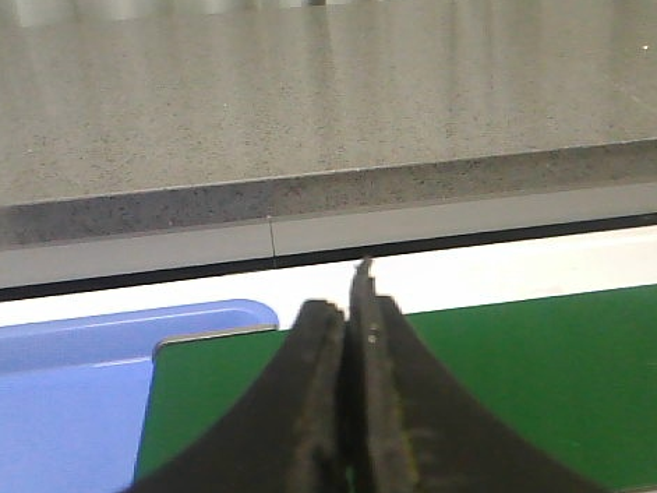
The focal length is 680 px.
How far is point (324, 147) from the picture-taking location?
0.651m

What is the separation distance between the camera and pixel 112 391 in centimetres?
51.8

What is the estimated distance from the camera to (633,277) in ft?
1.950

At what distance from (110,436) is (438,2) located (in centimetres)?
91.4

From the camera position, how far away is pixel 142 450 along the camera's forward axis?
38.5 centimetres

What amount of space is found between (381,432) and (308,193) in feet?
1.741

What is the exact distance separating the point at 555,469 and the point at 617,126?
630mm

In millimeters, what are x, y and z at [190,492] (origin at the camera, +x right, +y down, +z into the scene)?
(-13, 23, 68)

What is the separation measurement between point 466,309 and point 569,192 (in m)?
0.241

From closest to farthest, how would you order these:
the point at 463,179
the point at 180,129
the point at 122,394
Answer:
the point at 122,394 < the point at 463,179 < the point at 180,129

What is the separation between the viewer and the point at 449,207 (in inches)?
25.04

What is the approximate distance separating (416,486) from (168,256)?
0.585m

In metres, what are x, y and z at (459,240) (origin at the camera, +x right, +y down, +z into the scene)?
(0.127, -0.005, 0.660)

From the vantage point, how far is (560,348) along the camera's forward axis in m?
0.422

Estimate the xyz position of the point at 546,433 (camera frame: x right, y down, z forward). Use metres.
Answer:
(0.115, 0.098, 0.371)

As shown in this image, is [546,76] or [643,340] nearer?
[643,340]

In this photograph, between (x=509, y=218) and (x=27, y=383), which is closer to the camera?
(x=27, y=383)

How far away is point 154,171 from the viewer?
24.50 inches

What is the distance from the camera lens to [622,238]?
64.7cm

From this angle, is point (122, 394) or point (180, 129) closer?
point (122, 394)

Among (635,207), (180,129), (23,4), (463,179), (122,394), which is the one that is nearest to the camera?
(122,394)

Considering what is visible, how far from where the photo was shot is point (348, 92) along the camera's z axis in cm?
77.8

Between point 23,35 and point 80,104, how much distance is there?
409 mm
